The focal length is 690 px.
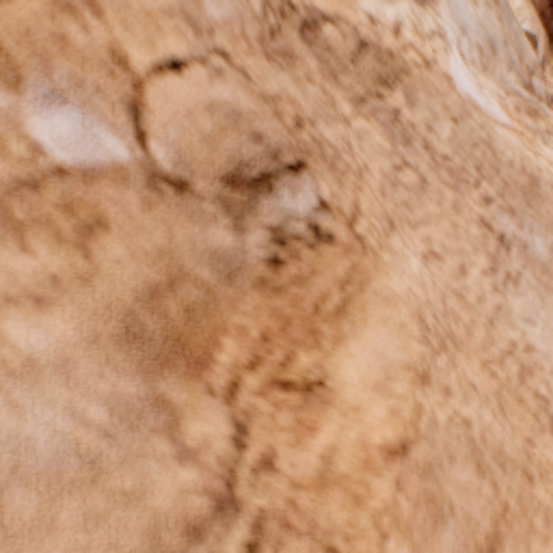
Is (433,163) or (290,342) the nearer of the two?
(290,342)

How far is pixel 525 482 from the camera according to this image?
5.78 m

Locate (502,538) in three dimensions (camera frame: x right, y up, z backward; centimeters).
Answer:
(184, -213, -518)

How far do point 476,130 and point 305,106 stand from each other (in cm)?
273

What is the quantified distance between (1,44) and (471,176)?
4.90m

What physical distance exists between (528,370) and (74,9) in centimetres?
490

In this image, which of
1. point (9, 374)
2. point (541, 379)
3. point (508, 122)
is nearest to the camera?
point (9, 374)

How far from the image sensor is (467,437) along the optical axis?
551 cm

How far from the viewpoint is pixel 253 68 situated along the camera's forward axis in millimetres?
6084

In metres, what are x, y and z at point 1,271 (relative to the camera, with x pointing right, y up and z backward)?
(-1.38, -0.01, -3.81)

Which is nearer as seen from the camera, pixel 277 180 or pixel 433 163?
pixel 277 180

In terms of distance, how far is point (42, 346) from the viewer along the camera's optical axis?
12.4ft

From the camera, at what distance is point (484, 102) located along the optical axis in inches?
359

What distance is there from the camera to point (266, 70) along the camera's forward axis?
620 centimetres

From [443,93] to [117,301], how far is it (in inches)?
205

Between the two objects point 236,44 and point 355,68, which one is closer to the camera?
point 236,44

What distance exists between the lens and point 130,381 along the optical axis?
4065 mm

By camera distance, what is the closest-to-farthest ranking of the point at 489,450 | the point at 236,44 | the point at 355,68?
the point at 489,450 < the point at 236,44 < the point at 355,68

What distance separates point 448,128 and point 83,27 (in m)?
4.22

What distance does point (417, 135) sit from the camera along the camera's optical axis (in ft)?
24.1

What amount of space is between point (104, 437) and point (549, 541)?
13.4ft

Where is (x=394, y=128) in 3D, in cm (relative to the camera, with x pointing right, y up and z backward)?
(123, 144, -713)

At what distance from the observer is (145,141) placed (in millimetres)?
5016
